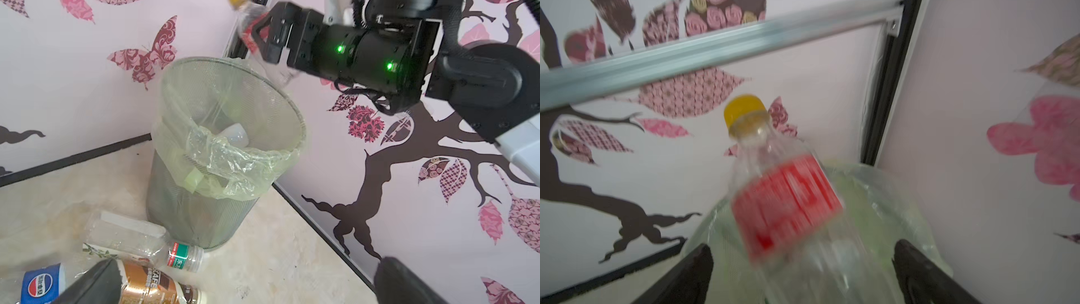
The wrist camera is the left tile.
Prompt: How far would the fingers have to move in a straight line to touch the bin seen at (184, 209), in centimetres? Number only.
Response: 40.1

